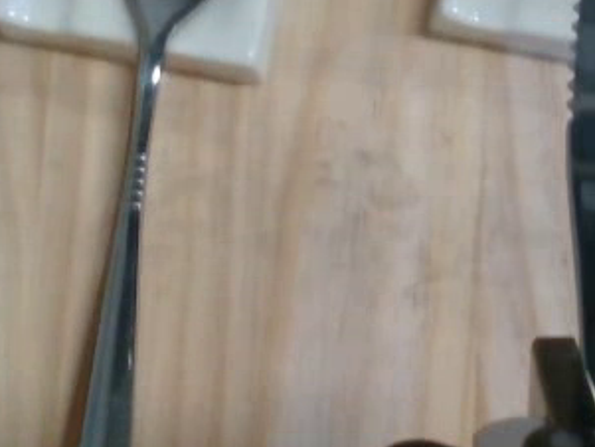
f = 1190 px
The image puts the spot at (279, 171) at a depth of 14 inches.
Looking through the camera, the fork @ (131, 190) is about 14 inches away.
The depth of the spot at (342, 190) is 14 inches.
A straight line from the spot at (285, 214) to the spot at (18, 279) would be 3 inches long.
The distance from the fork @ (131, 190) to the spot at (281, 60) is 2 inches.
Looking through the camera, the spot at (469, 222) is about 14 inches away.
